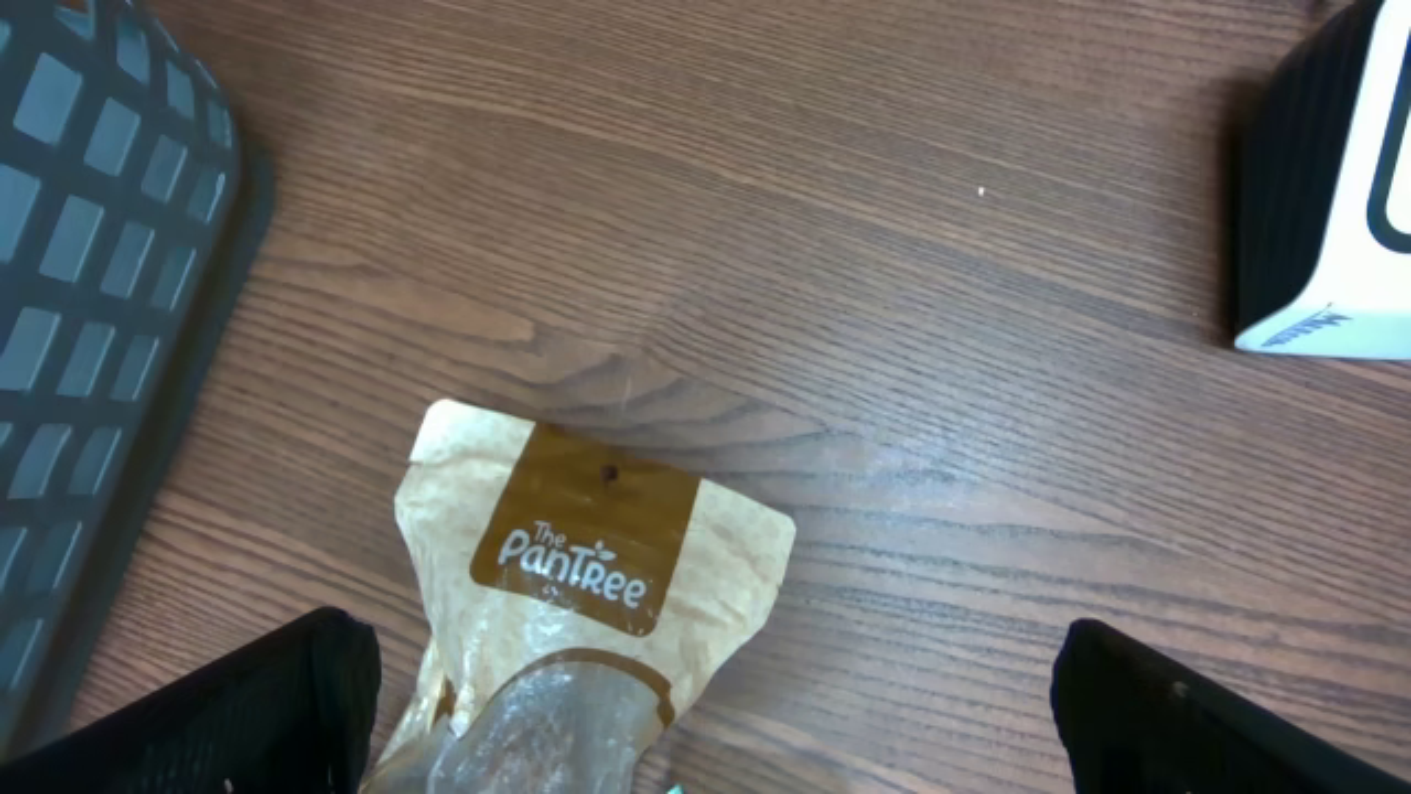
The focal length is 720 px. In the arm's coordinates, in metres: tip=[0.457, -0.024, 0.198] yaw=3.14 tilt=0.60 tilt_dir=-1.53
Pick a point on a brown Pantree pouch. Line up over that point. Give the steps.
Brown Pantree pouch: pixel (600, 563)
Spot straight below the gripper: (717, 557)
Gap right in the picture ~ -0.041 m
Gap up in the picture ~ -0.002 m
Picture right, in the arm's axes = (cos(yaw), sin(yaw)) = (cos(3.14), sin(3.14)) = (-1.000, 0.002)
Picture up, in the arm's axes = (-sin(yaw), cos(yaw)) = (-0.002, -1.000)
Move = gap right * picture right + gap up * picture up = -0.041 * (-1.000, 0.002) + (-0.002) * (-0.002, -1.000) = (0.041, 0.002) m
Goal = tip + move = (0.457, -0.024) + (0.041, 0.002) = (0.498, -0.022) m
Distance to move = sqrt(0.041**2 + 0.002**2) = 0.041 m
Lined up already (within 0.02 m)? 0.041 >= 0.02, so no
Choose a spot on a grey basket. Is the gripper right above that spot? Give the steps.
Grey basket: pixel (120, 151)
Spot straight below the gripper: (717, 557)
Gap right in the picture ~ -0.190 m
Gap up in the picture ~ 0.128 m
Picture right, in the arm's axes = (cos(yaw), sin(yaw)) = (cos(3.14), sin(3.14)) = (-1.000, 0.002)
Picture up, in the arm's axes = (-sin(yaw), cos(yaw)) = (-0.002, -1.000)
Move = gap right * picture right + gap up * picture up = -0.190 * (-1.000, 0.002) + 0.128 * (-0.002, -1.000) = (0.190, -0.128) m
Goal = tip + move = (0.457, -0.024) + (0.190, -0.128) = (0.647, -0.152) m
Distance to move = sqrt(0.190**2 + (-0.128)**2) = 0.229 m
Lined up (within 0.02 m)? 0.229 >= 0.02, so no
